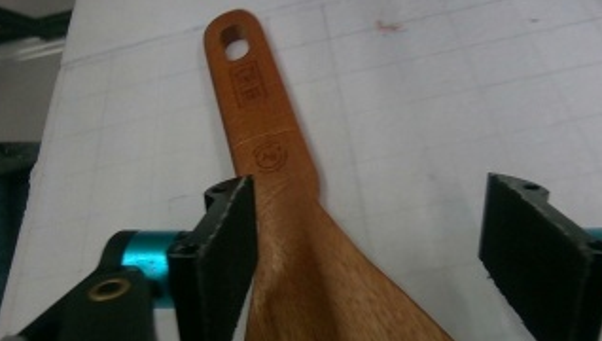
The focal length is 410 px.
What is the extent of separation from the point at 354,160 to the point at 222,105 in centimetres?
5.2

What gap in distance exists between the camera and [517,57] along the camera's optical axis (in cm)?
14.2

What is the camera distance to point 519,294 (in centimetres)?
7.3

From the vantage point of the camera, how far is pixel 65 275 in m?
0.140

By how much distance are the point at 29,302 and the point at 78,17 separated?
14.1cm

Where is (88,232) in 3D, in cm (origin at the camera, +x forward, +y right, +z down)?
(14.6, -7.4, 2.2)

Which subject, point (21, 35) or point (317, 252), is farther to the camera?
point (21, 35)

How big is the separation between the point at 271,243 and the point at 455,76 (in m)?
0.087

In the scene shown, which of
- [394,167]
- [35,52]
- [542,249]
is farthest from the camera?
[35,52]

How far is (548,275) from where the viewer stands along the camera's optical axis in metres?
0.064

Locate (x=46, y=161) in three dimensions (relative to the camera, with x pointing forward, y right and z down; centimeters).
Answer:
(16.8, -10.0, -0.3)

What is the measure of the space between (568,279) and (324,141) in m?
0.094

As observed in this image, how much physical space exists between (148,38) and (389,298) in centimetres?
15.6

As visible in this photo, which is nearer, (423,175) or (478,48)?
(423,175)

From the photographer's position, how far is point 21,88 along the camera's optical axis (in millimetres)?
1273

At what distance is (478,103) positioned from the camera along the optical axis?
136 mm

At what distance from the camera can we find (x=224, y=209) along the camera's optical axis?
0.085 meters

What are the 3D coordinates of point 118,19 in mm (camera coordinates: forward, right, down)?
(204, -86, -71)

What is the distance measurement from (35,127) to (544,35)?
51.65 inches

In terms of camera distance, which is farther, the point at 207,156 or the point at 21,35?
the point at 21,35

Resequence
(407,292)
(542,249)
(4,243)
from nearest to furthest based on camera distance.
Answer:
(542,249) → (407,292) → (4,243)

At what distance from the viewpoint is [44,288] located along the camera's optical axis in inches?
5.47

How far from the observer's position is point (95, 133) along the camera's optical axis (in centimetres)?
16.9
